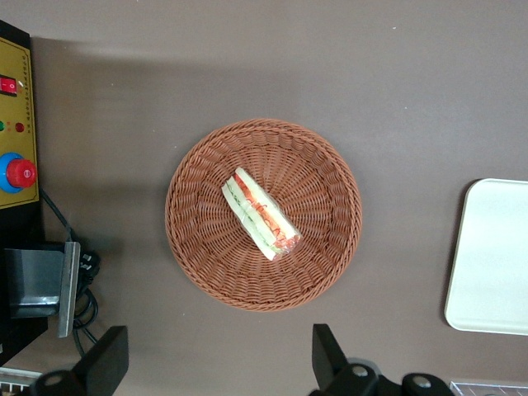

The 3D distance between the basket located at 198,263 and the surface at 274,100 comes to 11.2 inches.
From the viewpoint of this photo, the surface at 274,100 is 19.8 inches away.
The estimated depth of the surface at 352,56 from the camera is 19.3 inches.
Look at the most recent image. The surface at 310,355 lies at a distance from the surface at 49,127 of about 23.1 inches.
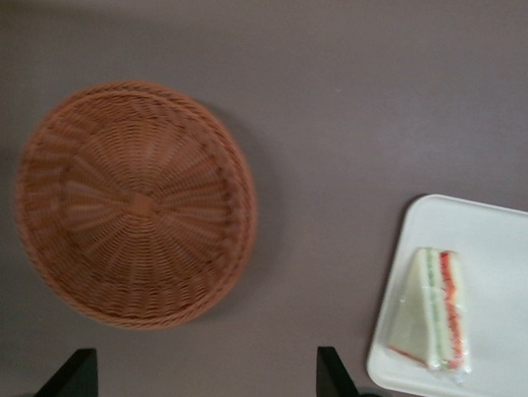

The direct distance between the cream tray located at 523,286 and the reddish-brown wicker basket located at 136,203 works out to 19.8 inches.
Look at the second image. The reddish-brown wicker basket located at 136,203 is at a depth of 18.9 inches.
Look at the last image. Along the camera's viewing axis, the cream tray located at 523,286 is 18.9 inches out.
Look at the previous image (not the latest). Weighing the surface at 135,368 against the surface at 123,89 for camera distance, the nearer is the surface at 123,89.
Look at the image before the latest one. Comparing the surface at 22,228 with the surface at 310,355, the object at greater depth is the surface at 310,355.
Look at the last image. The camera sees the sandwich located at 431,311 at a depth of 18.6 inches.
